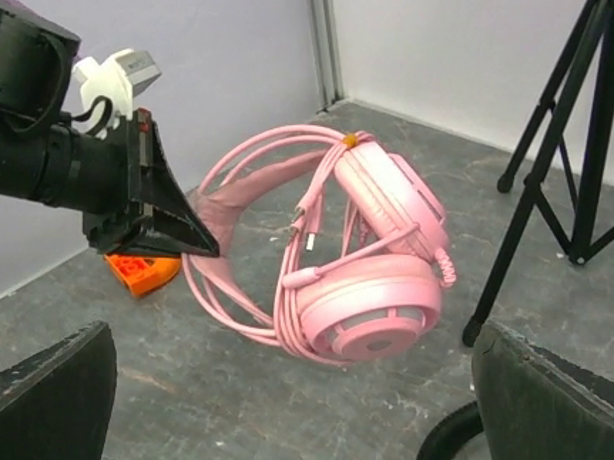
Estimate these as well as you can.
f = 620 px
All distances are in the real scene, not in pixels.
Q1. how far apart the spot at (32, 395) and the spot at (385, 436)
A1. roughly 0.447 meters

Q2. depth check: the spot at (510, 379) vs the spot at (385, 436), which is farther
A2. the spot at (385, 436)

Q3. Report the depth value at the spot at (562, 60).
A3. roughly 0.570 meters

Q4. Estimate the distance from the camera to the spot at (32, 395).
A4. roughly 0.099 meters

